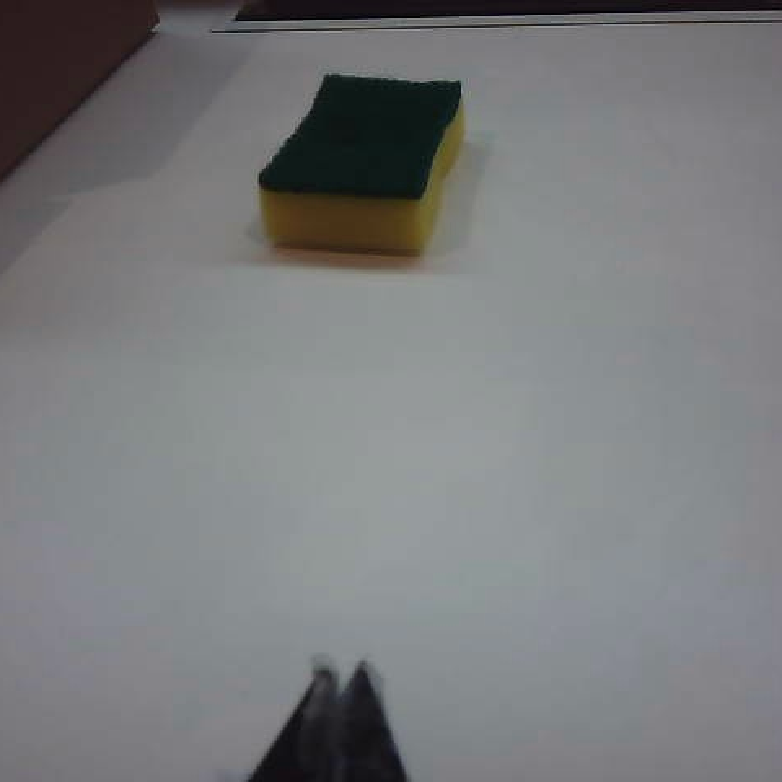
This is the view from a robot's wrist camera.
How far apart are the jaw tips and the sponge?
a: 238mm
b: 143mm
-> a
